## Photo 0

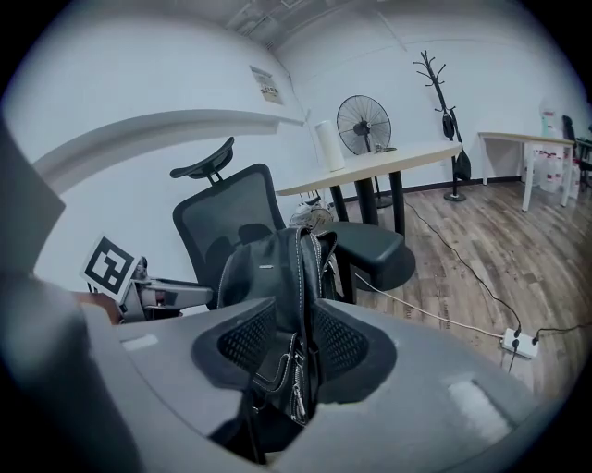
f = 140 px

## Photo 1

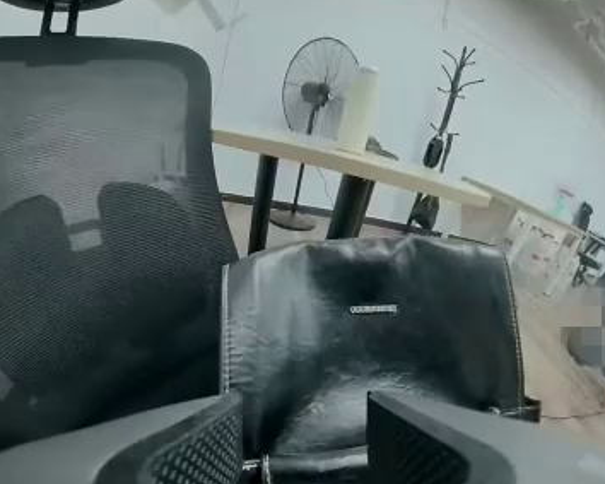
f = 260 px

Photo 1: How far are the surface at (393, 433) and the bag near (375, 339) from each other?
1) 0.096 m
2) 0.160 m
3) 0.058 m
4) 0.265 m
1
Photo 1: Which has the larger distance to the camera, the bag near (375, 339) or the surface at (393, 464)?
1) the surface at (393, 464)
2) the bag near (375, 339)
2
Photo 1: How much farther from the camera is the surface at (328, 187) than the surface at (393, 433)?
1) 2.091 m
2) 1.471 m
1
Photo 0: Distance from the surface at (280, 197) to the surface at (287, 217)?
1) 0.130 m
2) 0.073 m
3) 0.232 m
3
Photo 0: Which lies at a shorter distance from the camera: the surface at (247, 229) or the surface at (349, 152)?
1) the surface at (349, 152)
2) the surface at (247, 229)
2
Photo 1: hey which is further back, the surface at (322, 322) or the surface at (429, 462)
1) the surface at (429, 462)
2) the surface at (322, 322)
2
